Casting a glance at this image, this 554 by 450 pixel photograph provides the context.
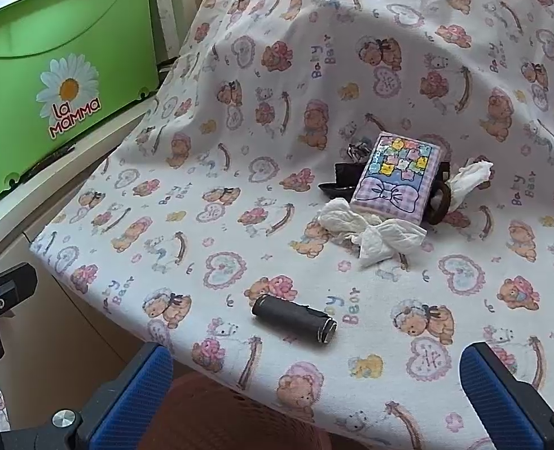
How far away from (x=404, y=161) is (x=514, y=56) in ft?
0.547

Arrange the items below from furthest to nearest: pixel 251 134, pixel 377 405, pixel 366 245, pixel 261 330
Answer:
pixel 251 134 > pixel 366 245 > pixel 261 330 > pixel 377 405

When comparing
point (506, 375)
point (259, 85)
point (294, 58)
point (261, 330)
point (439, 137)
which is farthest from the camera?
point (259, 85)

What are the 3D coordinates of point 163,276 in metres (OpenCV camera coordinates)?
(-0.087, 0.038, 0.251)

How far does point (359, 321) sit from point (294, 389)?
58 millimetres

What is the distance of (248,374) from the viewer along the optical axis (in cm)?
18.0

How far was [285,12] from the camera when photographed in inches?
11.69

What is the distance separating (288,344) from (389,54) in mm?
239

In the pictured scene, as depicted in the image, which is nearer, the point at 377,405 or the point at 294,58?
the point at 377,405

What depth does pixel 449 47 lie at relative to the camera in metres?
0.229

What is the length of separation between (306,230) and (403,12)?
8.24 inches

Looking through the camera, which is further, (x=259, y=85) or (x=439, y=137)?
(x=259, y=85)

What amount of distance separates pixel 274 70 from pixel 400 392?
0.291 meters

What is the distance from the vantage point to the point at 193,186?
348mm

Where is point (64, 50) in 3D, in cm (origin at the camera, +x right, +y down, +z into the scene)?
(-32.3, -26.0, 39.8)

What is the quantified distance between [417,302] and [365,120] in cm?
17.2

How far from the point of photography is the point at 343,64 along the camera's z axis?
0.278 metres

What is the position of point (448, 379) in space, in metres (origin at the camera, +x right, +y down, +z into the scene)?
(0.090, 0.082, 0.154)

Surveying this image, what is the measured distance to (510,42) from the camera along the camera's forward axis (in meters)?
0.240

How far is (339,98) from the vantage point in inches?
11.62

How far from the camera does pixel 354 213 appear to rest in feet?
0.811

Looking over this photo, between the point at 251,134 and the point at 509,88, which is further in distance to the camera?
the point at 251,134

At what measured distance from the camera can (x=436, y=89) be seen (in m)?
0.250
